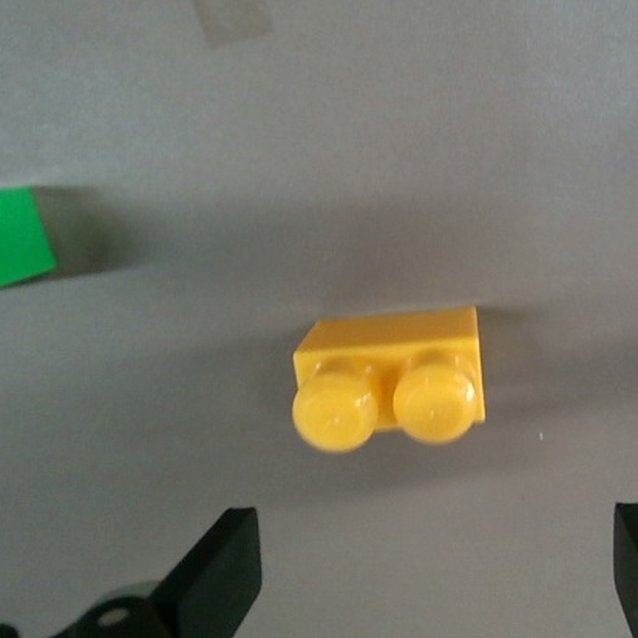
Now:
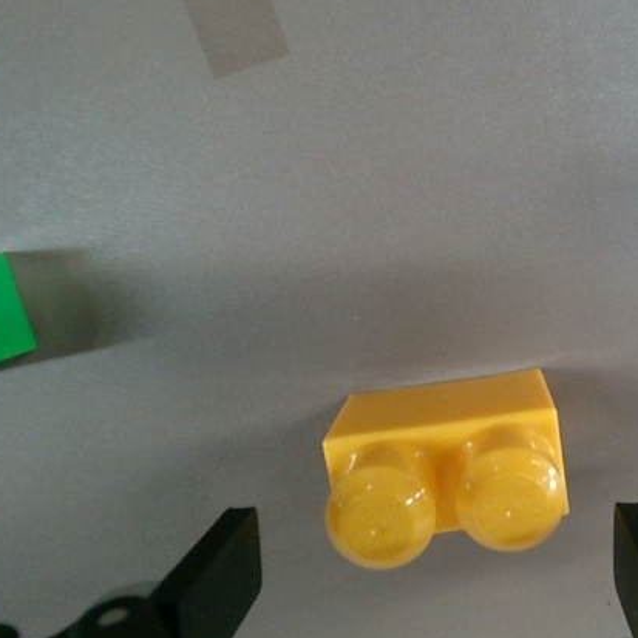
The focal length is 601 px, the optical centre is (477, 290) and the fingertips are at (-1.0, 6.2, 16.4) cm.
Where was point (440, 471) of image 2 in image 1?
[385, 380]
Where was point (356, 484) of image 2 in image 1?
[317, 387]
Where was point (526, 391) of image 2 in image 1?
[459, 323]
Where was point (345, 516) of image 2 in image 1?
[308, 411]
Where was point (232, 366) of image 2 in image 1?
[220, 291]
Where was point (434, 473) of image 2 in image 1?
[380, 382]
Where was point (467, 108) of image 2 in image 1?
[423, 87]
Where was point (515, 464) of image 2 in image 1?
[441, 378]
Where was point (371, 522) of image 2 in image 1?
[328, 417]
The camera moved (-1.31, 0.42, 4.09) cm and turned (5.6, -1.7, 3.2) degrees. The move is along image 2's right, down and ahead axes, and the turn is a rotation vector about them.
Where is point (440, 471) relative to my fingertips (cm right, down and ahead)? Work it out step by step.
Match in image 1: (385, 380)
Lens distortion: small
With the camera's turn undone = (385, 380) rotated by (-5.6, 1.7, -3.2) degrees = (408, 445)
Parallax in x = 408 − 440 = -32 px
Pixels from centre = 408 − 477 = -69 px
Depth = (focal length × move right − pixels from centre × move ahead) ÷ parallax = (601 × (-1.31) − (-69) × 4.09) ÷ (-32) = (-787.31 − (-282.21)) ÷ (-32) = -505.1 ÷ (-32) = 15.8 cm
Right of the camera = (x − centre x) × depth ÷ focal length = (440 − 477) × 15.8 ÷ 601 = -1.0 cm
Down from the camera = (y − centre y) × depth ÷ focal length = (471 − 290) × 15.8 ÷ 601 = 4.8 cm
Offset = (right, down, depth) − fingertips = (-1.0, 4.8, 15.8) − (-1.0, 6.2, 16.4) = (0.0, -1.4, -0.6) cm
If I closed now, would that point be between the fingertips? maybe
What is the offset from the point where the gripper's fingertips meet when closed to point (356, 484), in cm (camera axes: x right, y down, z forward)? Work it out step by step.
Match in image 1: (317, 387)
Lens distortion: small
With the camera's turn undone = (317, 387) rotated by (-5.6, 1.7, -3.2) degrees = (340, 456)
Parallax in y = 456 − 484 = -28 px
Pixels from centre = 456 − 290 = 166 px
Depth = (focal length × move down − pixels from centre × move ahead) ÷ parallax = (601 × 0.42 − 166 × 4.09) ÷ (-28) = (252.42 − 678.94) ÷ (-28) = -426.52 ÷ (-28) = 15.2 cm
Right of the camera = (x − centre x) × depth ÷ focal length = (356 − 477) × 15.2 ÷ 601 = -3.1 cm
Down from the camera = (y − centre y) × depth ÷ focal length = (484 − 290) × 15.2 ÷ 601 = 4.9 cm
Offset = (right, down, depth) − fingertips = (-3.1, 4.9, 15.2) − (-1.0, 6.2, 16.4) = (-2.1, -1.3, -1.2) cm
If I closed now, would that point be between the fingertips? maybe
